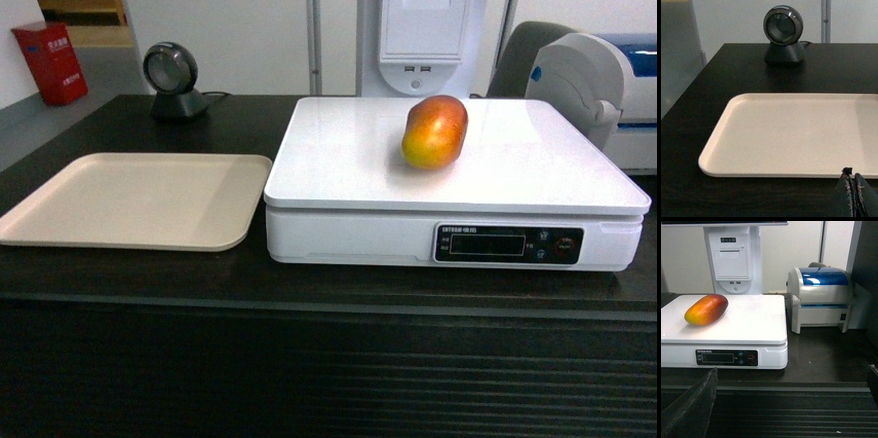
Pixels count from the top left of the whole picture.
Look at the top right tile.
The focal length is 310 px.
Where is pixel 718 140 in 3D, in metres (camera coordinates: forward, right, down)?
(0.503, -0.078, 0.050)

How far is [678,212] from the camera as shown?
1.302 ft

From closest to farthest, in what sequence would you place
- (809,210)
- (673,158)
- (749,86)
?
1. (809,210)
2. (673,158)
3. (749,86)

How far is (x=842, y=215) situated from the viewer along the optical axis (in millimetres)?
77

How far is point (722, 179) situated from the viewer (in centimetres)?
43.3

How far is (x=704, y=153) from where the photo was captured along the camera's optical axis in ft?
1.516

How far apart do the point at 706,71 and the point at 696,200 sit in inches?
15.45

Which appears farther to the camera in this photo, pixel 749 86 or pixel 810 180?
pixel 749 86

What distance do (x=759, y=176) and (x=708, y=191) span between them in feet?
0.221

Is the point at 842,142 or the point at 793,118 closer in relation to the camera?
the point at 842,142

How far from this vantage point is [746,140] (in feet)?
1.639

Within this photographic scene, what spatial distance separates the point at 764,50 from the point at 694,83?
222mm

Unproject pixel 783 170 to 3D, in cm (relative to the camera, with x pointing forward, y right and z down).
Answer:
(42.9, 2.0, 8.7)

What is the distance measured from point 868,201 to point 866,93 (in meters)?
0.536

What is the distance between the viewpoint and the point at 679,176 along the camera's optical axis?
447 mm

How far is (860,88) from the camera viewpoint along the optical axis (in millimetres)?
610

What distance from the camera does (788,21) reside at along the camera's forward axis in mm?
696

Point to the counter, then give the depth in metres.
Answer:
(671,176), 0.447 metres

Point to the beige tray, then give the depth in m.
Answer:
(801, 134), 0.499 m
